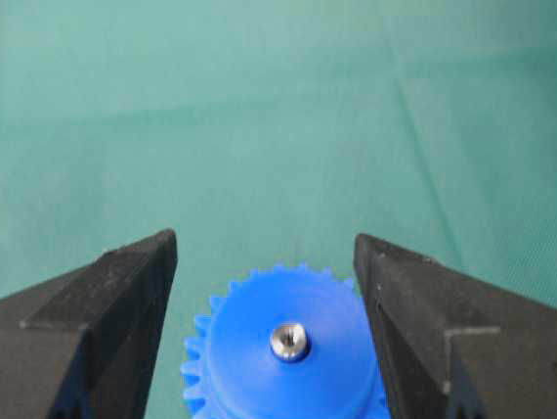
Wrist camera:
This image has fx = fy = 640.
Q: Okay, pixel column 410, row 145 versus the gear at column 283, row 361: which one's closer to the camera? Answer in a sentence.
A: The nearer to the camera, of pixel column 410, row 145 and the gear at column 283, row 361, is the gear at column 283, row 361.
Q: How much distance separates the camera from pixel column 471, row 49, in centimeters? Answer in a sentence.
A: The range from the camera to pixel column 471, row 49 is 35.6 cm.
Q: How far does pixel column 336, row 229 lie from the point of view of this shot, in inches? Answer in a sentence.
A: The z-distance from the camera to pixel column 336, row 229 is 11.5 in.
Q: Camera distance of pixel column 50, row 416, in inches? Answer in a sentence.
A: Pixel column 50, row 416 lies at roughly 3.2 in from the camera.
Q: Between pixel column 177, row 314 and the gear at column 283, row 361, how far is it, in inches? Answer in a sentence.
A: The gear at column 283, row 361 and pixel column 177, row 314 sit about 3.0 in from each other.
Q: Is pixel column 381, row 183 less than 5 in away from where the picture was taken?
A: no
